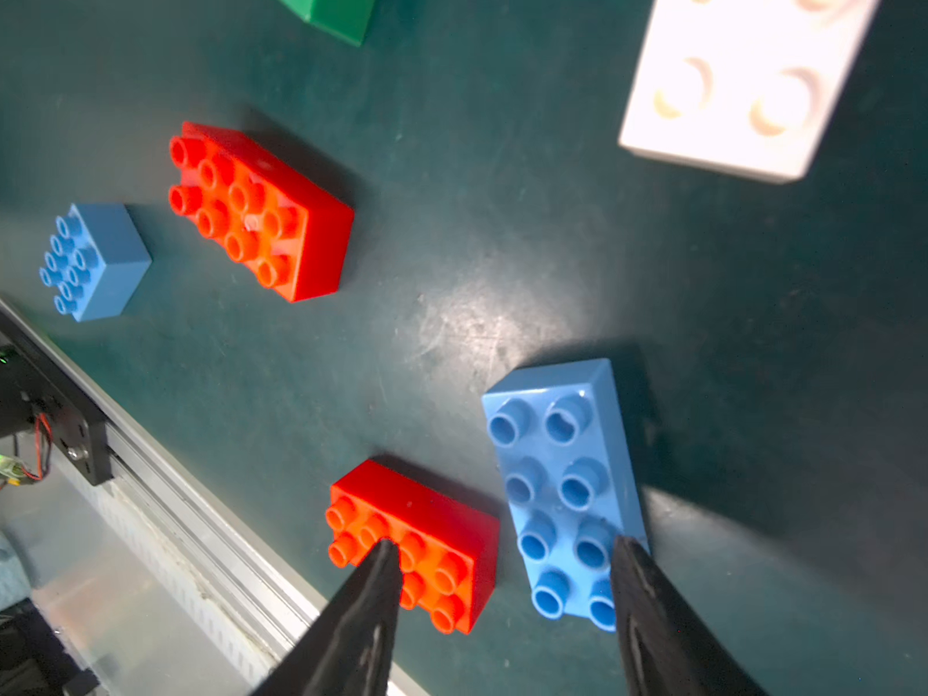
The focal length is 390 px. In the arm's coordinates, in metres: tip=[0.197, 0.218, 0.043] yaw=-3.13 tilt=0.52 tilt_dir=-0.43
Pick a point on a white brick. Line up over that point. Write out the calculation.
White brick: at (736, 91)
Going straight down, the gripper lands at: (532, 528)
Gap right in the picture ≈ 0.035 m
Gap up in the picture ≈ 0.098 m
Picture right, in the arm's axes = (cos(yaw), sin(yaw)) = (cos(-3.13), sin(-3.13)) = (-1.000, -0.012)
Picture up, in the arm's axes = (-sin(yaw), cos(yaw)) = (0.012, -1.000)
Move = gap right · picture right + gap up · picture up = 0.035 · (-1.000, -0.012) + 0.098 · (0.012, -1.000) = (-0.034, -0.098) m
Goal = tip + move = (0.197, 0.218) + (-0.034, -0.098) = (0.163, 0.120) m
Length of the move = √((-0.034)² + (-0.098)²) = 0.104 m
Lined up before the move (within 0.02 m)? 0.104 ≥ 0.02, so no
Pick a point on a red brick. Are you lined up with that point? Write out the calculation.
Red brick: at (417, 543)
Going straight down, the gripper lands at: (532, 528)
Gap right in the picture ≈ -0.041 m
Gap up in the picture ≈ -0.022 m
Picture right, in the arm's axes = (cos(yaw), sin(yaw)) = (cos(-3.13), sin(-3.13)) = (-1.000, -0.012)
Picture up, in the arm's axes = (-sin(yaw), cos(yaw)) = (0.012, -1.000)
Move = gap right · picture right + gap up · picture up = -0.041 · (-1.000, -0.012) + (-0.022) · (0.012, -1.000) = (0.041, 0.022) m
Goal = tip + move = (0.197, 0.218) + (0.041, 0.022) = (0.238, 0.240) m
Length of the move = √(0.041² + 0.022²) = 0.047 m
Lined up (within 0.02 m)? 0.047 ≥ 0.02, so no
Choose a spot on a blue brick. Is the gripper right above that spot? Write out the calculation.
Blue brick: at (562, 482)
Going straight down, the gripper lands at: (532, 528)
Gap right in the picture ≈ 0.008 m
Gap up in the picture ≈ 0.017 m
Picture right, in the arm's axes = (cos(yaw), sin(yaw)) = (cos(-3.13), sin(-3.13)) = (-1.000, -0.012)
Picture up, in the arm's axes = (-sin(yaw), cos(yaw)) = (0.012, -1.000)
Move = gap right · picture right + gap up · picture up = 0.008 · (-1.000, -0.012) + 0.017 · (0.012, -1.000) = (-0.008, -0.017) m
Goal = tip + move = (0.197, 0.218) + (-0.008, -0.017) = (0.189, 0.201) m
Length of the move = √((-0.008)² + (-0.017)²) = 0.019 m
Lined up (within 0.02 m)? 0.019 < 0.02, so yes
